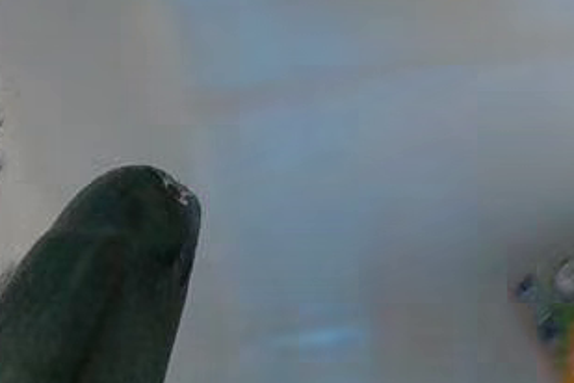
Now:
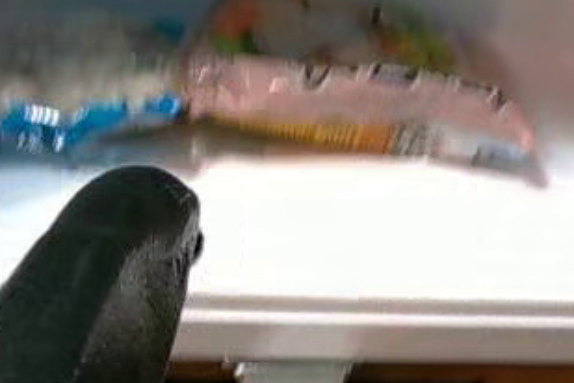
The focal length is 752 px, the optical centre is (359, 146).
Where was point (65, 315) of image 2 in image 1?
on the gripper
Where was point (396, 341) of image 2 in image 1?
out of view
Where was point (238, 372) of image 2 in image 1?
out of view
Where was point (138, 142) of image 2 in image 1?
out of view
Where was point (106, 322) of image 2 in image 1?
on the gripper
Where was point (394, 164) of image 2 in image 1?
out of view
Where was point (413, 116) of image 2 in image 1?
out of view
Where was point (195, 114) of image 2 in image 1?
out of view
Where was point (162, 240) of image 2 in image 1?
on the gripper
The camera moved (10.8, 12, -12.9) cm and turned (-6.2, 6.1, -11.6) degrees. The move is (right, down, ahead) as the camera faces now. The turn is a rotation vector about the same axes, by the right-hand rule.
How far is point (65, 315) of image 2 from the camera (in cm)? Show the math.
Match in image 1: it moves with the camera, so can't triangulate
Estimated depth ~ 6.5 cm
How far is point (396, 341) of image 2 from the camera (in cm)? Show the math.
Match in image 1: out of view, so can't triangulate
Estimated depth ~ 26.5 cm
